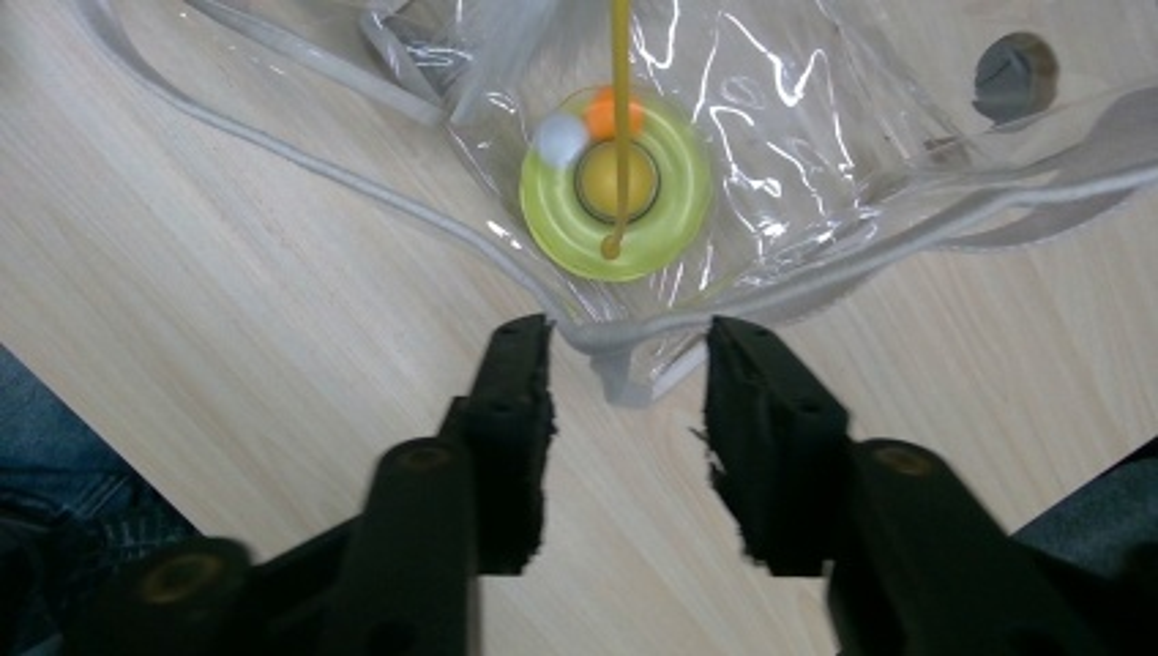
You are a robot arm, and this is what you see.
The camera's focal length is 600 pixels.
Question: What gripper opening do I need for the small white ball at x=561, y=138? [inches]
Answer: 0.9 in

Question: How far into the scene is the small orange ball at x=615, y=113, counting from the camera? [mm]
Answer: 263 mm

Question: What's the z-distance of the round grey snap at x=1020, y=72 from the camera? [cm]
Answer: 32.0 cm

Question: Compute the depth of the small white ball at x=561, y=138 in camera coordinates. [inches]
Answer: 10.5 in

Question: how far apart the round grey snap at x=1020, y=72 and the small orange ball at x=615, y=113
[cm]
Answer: 23.5 cm

